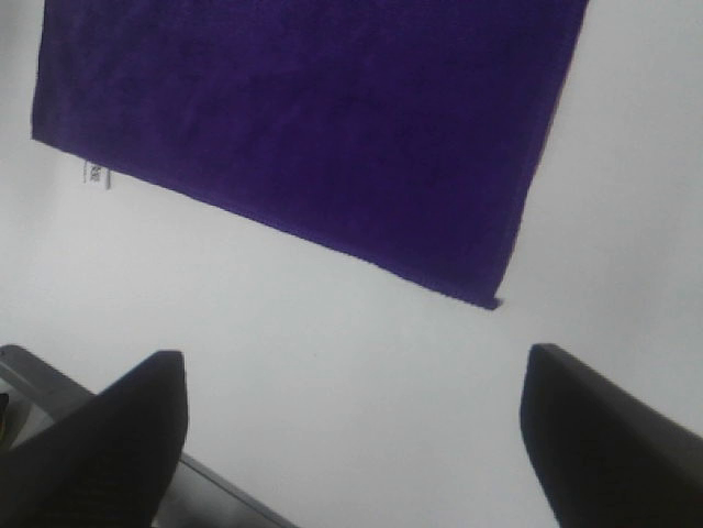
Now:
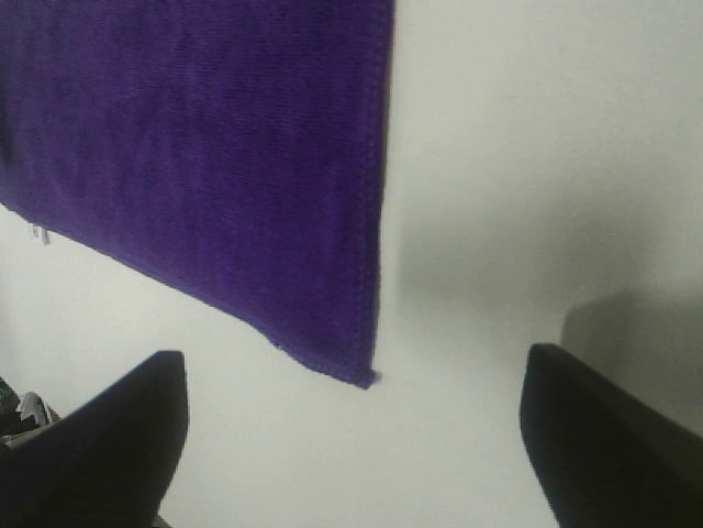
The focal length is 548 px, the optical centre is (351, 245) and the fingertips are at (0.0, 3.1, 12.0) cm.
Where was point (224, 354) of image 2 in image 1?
[336, 289]
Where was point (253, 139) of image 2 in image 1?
[422, 118]
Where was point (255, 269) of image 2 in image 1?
[395, 221]
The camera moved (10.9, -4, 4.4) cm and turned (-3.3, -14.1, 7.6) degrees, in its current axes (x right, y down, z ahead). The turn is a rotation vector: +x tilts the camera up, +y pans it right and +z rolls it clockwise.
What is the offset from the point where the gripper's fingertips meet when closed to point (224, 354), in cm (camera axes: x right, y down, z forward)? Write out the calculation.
In image 1: (336, 289)
Lens distortion: small
With the camera's turn undone = (336, 289) rotated by (3.3, 14.1, -7.6) degrees = (476, 251)
Disparity in x = 476 - 224 = 252 px
Pixels from centre = 476 - 351 = 125 px
Depth = (focal length × move right - pixels from centre × move ahead) / disparity = (548 × 10.9 - 125 × 4.4) / 252 = (5973.2 - 550) / 252 = 5423.2 / 252 = 21.5 cm
Right of the camera = (x - centre x) × depth / focal length = (224 - 351) × 21.5 / 548 = -5.0 cm
Down from the camera = (y - centre y) × depth / focal length = (354 - 245) × 21.5 / 548 = 4.3 cm
From the fingertips = (right, down, depth) - fingertips = (-5.0, 4.3, 21.5) - (0.0, 3.1, 12.0) = (-5.0, 1.2, 9.5) cm
Would the fingertips close on that exact spot? no
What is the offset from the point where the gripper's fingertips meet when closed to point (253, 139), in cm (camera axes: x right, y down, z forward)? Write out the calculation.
In image 1: (422, 118)
Lens distortion: small
With the camera's turn undone = (422, 118) rotated by (3.3, 14.1, -7.6) degrees = (547, 57)
Disparity in x = 547 - 253 = 294 px
Pixels from centre = 547 - 351 = 196 px
Depth = (focal length × move right - pixels from centre × move ahead) / disparity = (548 × 10.9 - 196 × 4.4) / 294 = (5973.2 - 862.4) / 294 = 5110.8 / 294 = 17.4 cm
Right of the camera = (x - centre x) × depth / focal length = (253 - 351) × 17.4 / 548 = -3.1 cm
Down from the camera = (y - centre y) × depth / focal length = (139 - 245) × 17.4 / 548 = -3.4 cm
From the fingertips = (right, down, depth) - fingertips = (-3.1, -3.4, 17.4) - (0.0, 3.1, 12.0) = (-3.1, -6.5, 5.4) cm
Would the fingertips close on that exact spot? no
